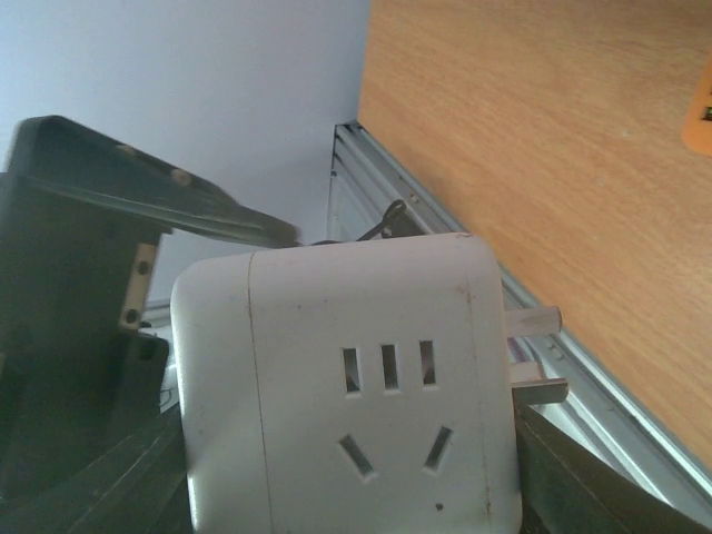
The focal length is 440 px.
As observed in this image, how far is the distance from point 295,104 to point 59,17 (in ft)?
0.89

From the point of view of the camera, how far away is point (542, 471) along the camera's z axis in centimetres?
7.0

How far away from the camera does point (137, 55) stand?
1.613 ft

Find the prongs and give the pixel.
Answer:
[536,322]

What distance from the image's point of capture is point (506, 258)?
339mm

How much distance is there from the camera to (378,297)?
73mm

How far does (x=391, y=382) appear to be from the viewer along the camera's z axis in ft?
0.24

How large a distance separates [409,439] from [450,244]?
3.4cm

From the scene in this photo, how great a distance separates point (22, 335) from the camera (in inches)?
4.77

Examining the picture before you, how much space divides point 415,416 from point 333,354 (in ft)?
0.06

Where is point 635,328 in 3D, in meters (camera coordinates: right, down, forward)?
(0.159, 0.037, 0.244)

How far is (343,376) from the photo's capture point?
2.84 inches

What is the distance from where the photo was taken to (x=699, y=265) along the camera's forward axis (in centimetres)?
20.8

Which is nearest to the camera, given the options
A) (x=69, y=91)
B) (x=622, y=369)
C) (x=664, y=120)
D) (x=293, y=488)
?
(x=293, y=488)

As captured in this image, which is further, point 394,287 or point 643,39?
point 643,39

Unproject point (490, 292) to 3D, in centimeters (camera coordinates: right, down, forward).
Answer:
(2.3, 0.5, 7.5)

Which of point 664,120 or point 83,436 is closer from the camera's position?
point 83,436

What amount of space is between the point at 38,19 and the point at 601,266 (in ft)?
1.84
